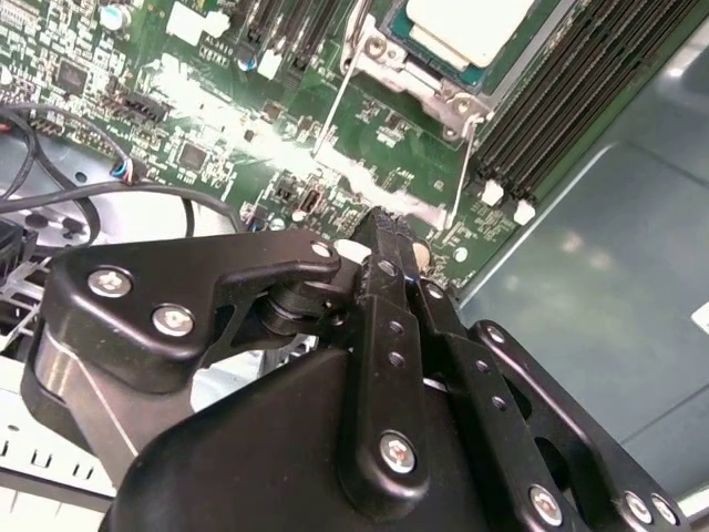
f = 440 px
**In this image, is the point at [461, 422] over 10 centimetres away from the camera? (yes/no)**
no

**What's the camera depth reading for the silver cpu cover at pixel [449, 104]? Use cm.**
19.4

**which is deeper the point at [207, 70] or the point at [367, 375]**
point at [207, 70]

**need distance the point at [44, 439] to the silver cpu cover at pixel [449, 104]
Use cm.**
23.6

**How distant is the point at [371, 67] from the point at [461, 422]? Use cm.**
15.4

**how far away is the point at [444, 214] from the camera in this shot
Use cm.**
23.0

